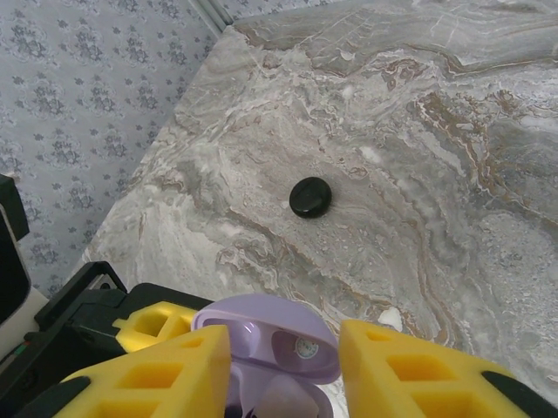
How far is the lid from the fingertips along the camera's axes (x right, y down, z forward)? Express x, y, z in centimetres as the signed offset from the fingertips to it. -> (-0.1, 0.2, 0.7)
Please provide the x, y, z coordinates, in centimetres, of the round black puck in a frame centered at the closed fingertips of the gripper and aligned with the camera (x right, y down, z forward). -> (3.1, -5.0, 28.0)
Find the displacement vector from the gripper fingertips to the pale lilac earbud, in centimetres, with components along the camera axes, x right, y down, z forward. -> (0.1, 1.9, 0.2)
